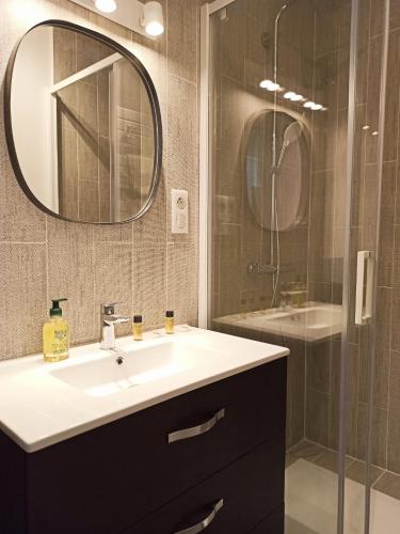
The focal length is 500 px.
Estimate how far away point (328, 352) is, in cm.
157.4
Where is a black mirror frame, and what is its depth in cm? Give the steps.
Location: (153, 107)
Edges: (44, 21), (133, 220)
Apparent span = √((133 - 44)² + (220 - 21)²) = 218 px
True span ≈ 70.3 cm
Distance = focal length × true span / apparent span = 500 × 70.3 / 218 = 161.2 cm
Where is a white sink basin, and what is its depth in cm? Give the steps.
Location: (132, 368)
Edges: (56, 377), (216, 351)
Apparent span = √((216 - 56)² + (377 - 351)²) = 162 px
True span ≈ 47.2 cm
Distance = focal length × true span / apparent span = 500 × 47.2 / 162 = 145.7 cm
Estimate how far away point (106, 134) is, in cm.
152.0
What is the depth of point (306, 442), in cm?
161.1
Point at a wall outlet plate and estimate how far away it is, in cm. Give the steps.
Location: (179, 211)
Edges: (179, 189), (179, 233)
Apparent span = 233 - 189 = 44 px
True span ≈ 15.3 cm
Distance = focal length × true span / apparent span = 500 × 15.3 / 44 = 173.9 cm
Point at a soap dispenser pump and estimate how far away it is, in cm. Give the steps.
Location: (56, 334)
Edges: (54, 361), (57, 299)
Apparent span = √((57 - 54)² + (361 - 299)²) = 62 px
True span ≈ 16.7 cm
Distance = focal length × true span / apparent span = 500 × 16.7 / 62 = 134.7 cm
